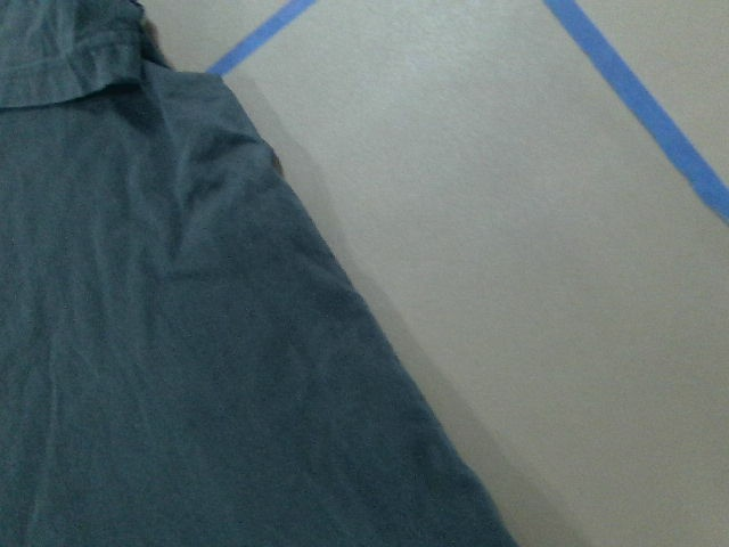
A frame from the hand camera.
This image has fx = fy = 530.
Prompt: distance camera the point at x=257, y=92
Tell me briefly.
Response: The depth of the point at x=257, y=92 is 269mm.

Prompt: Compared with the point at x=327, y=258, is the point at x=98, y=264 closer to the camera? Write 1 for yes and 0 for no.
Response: 0

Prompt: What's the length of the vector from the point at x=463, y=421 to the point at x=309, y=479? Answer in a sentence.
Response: Measured in 3D, the distance from the point at x=463, y=421 to the point at x=309, y=479 is 71mm.

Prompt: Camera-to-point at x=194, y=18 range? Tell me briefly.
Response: The point at x=194, y=18 is at a depth of 287mm.

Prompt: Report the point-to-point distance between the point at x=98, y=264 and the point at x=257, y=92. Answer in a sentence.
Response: The direct distance between the point at x=98, y=264 and the point at x=257, y=92 works out to 122mm.

